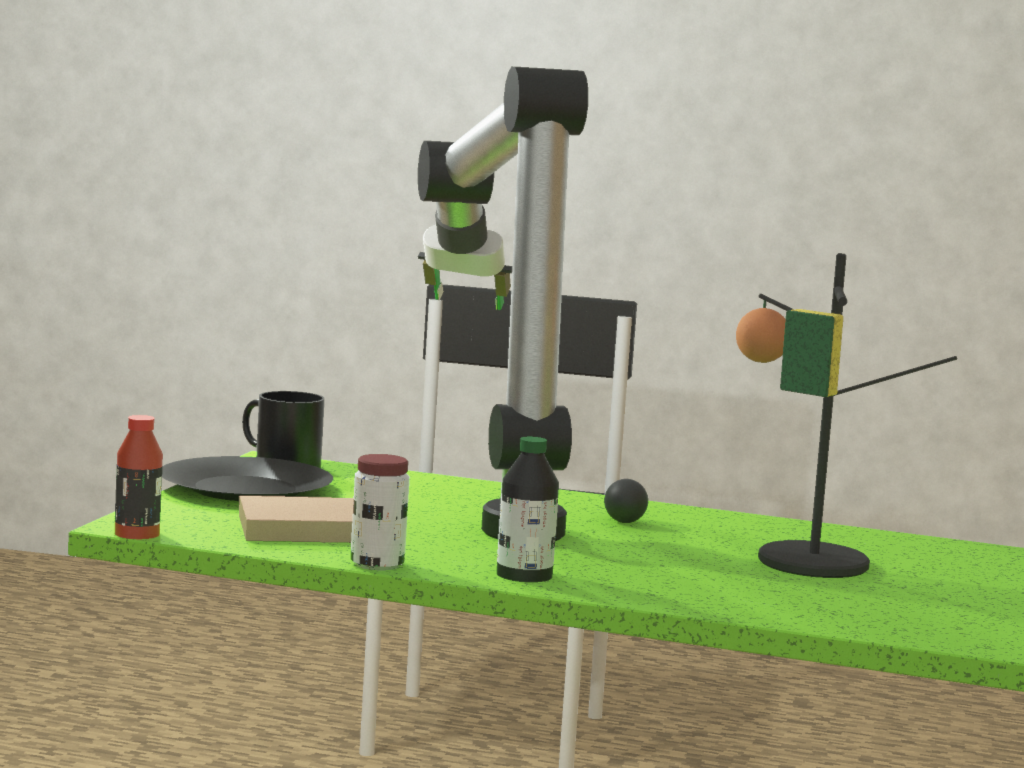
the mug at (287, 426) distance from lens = 2.93 meters
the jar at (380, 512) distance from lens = 2.46 meters
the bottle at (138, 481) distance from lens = 2.53 meters
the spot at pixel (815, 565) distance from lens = 2.57 meters
